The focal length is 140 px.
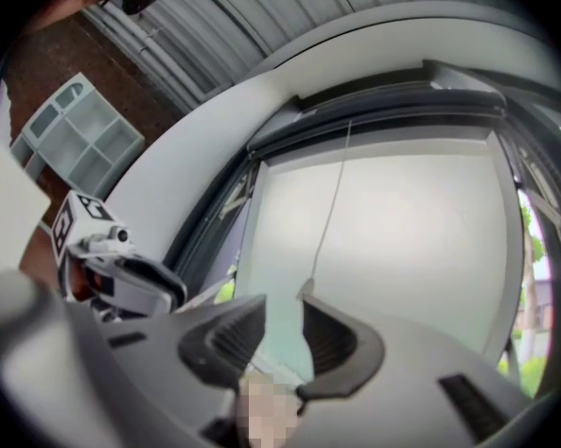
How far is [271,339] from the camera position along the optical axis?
399mm

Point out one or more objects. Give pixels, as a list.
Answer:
- dark housing (381, 107)

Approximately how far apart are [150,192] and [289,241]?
471 mm

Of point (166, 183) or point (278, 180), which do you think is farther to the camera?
point (278, 180)

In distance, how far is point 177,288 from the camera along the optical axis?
0.392 feet

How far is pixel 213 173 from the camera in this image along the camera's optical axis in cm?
50.8

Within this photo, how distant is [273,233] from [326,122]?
38.7 cm

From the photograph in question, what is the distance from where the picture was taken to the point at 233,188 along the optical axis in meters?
0.496

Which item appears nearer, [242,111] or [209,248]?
[209,248]

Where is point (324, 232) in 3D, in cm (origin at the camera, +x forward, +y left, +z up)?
(38.6, -12.4, -2.2)

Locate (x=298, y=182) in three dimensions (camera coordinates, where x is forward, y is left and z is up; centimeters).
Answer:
(49.2, -6.4, 14.7)

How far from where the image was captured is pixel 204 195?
18.51 inches

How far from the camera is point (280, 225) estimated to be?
49.6cm

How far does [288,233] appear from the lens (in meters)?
0.468

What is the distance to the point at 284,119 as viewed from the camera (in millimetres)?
764

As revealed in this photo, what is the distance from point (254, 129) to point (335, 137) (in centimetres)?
46.6

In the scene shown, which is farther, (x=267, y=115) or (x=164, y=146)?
(x=267, y=115)

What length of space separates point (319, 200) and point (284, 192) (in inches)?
6.01
